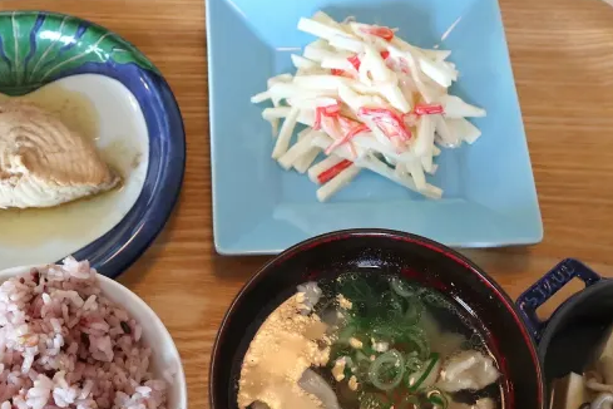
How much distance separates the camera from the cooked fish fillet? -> 42.6 cm.
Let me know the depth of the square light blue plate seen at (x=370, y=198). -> 46.1 cm.
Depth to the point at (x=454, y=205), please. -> 45.5 cm.
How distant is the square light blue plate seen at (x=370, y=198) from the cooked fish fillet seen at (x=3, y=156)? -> 17.4 cm.
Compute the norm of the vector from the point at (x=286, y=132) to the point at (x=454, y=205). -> 8.9 cm.
